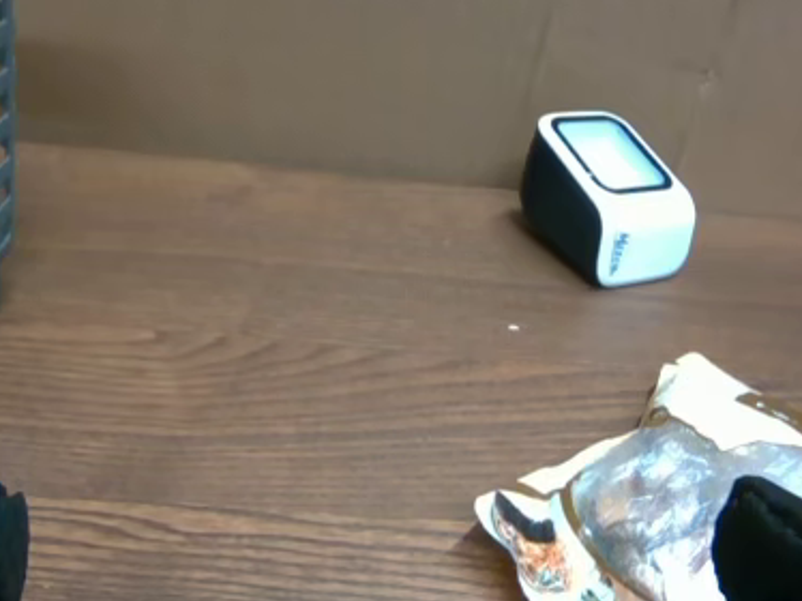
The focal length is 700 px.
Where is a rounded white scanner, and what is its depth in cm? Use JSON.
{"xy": [610, 213], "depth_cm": 46.9}
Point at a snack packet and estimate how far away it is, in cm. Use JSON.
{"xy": [605, 520], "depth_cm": 28.4}
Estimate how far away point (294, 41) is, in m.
0.573
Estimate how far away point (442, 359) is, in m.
0.404
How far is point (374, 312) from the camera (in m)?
0.438
